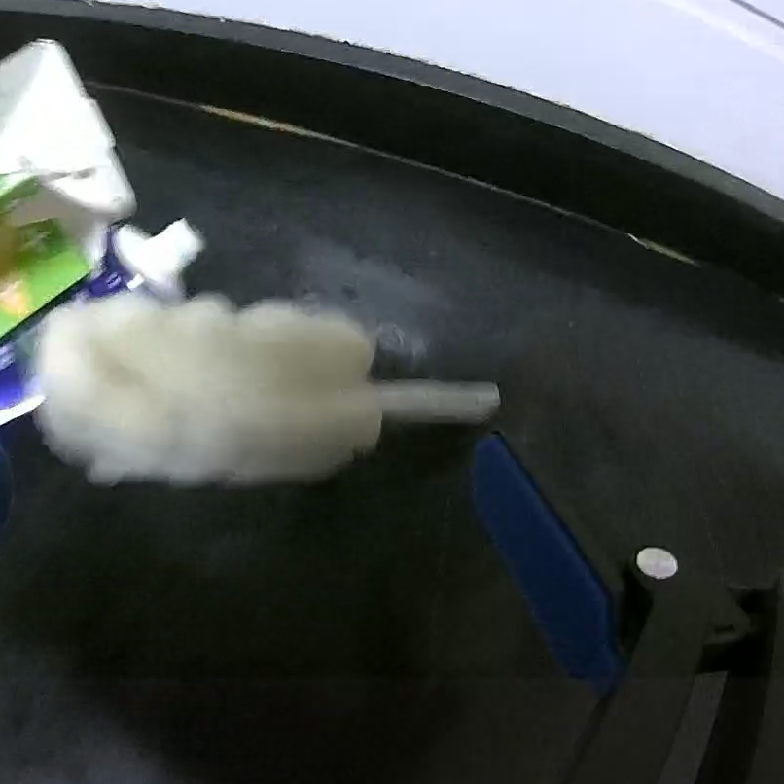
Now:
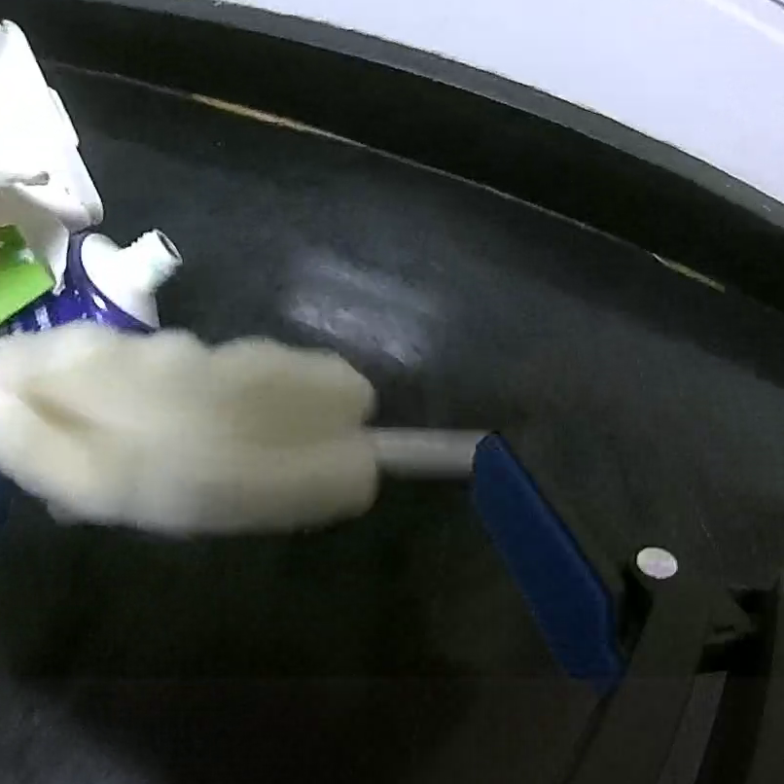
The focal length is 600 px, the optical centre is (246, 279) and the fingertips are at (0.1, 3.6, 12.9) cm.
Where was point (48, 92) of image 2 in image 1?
[86, 100]
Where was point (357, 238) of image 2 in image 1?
[358, 236]
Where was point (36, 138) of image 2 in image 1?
[75, 140]
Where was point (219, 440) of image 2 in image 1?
[246, 389]
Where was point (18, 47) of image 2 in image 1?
[57, 60]
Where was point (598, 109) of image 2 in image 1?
[574, 106]
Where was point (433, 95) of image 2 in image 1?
[424, 99]
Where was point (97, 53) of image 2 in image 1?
[112, 69]
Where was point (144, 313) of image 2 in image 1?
[175, 292]
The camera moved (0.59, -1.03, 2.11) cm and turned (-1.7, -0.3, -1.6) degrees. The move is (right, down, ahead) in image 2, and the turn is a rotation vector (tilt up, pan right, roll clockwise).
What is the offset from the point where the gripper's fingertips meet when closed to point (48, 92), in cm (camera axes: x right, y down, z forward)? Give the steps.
Match in image 1: (86, 100)
Lens distortion: too large to triangulate
Estimated depth ≈ 14.1 cm
Right of the camera ≈ -5.0 cm
Down from the camera ≈ -4.7 cm
Offset = (right, down, depth) - fingertips = (-5.0, -4.7, 14.1) - (0.1, 3.6, 12.9) = (-5.1, -8.3, 1.2) cm
Would closing now pinch that exact spot? no
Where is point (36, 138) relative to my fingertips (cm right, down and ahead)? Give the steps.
Match in image 1: (75, 140)
Lens distortion: too large to triangulate
Estimated depth ≈ 14.1 cm
Right of the camera ≈ -5.3 cm
Down from the camera ≈ -3.5 cm
Offset = (right, down, depth) - fingertips = (-5.3, -3.5, 14.1) - (0.1, 3.6, 12.9) = (-5.4, -7.1, 1.2) cm
Would closing now pinch that exact spot? no
